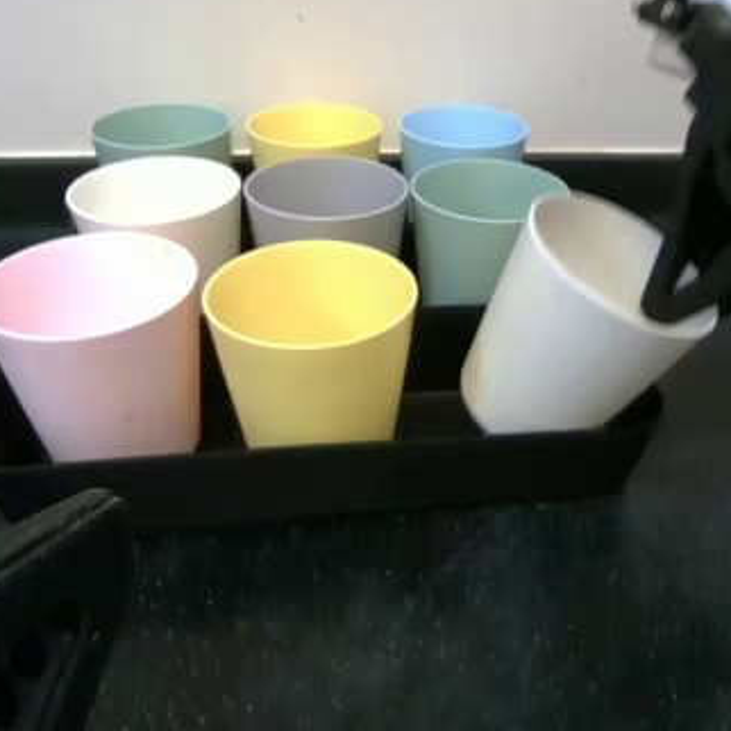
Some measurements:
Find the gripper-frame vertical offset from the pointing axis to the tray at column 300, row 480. 3.8 in down
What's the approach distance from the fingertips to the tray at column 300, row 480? around 5.5 in
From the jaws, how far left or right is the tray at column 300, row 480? 2.4 in left
